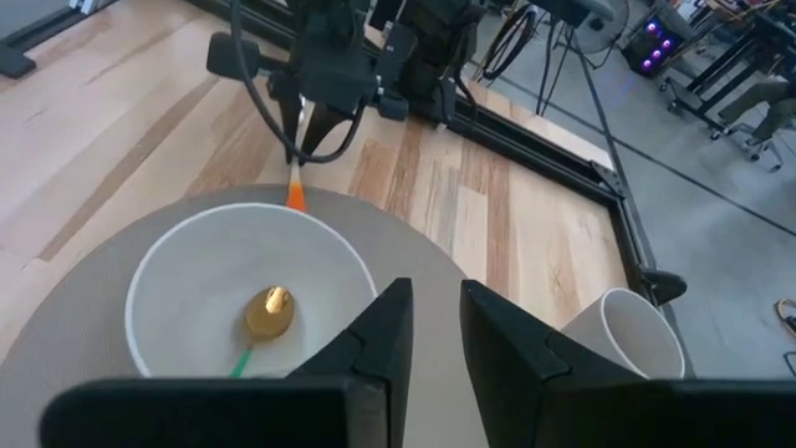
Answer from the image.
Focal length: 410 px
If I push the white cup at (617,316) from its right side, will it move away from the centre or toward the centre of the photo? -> toward the centre
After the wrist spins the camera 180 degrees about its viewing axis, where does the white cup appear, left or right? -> left
